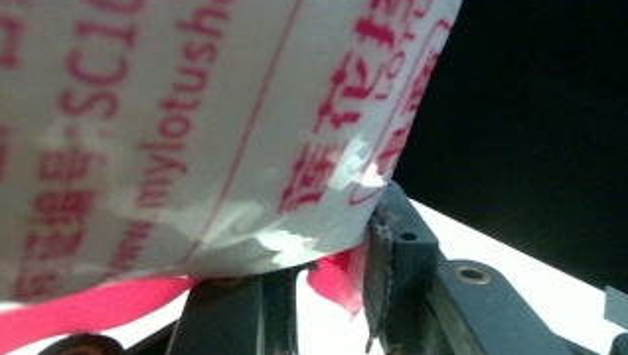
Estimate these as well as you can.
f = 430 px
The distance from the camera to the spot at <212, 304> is 7 centimeters.
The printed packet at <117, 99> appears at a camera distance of 4 centimeters.
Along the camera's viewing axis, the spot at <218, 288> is 7 centimeters out.
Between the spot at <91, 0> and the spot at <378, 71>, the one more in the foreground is the spot at <91, 0>.
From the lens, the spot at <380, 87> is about 6 centimeters away.
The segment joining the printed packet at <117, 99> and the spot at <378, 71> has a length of 3 centimeters.
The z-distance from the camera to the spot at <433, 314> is 8 centimeters.
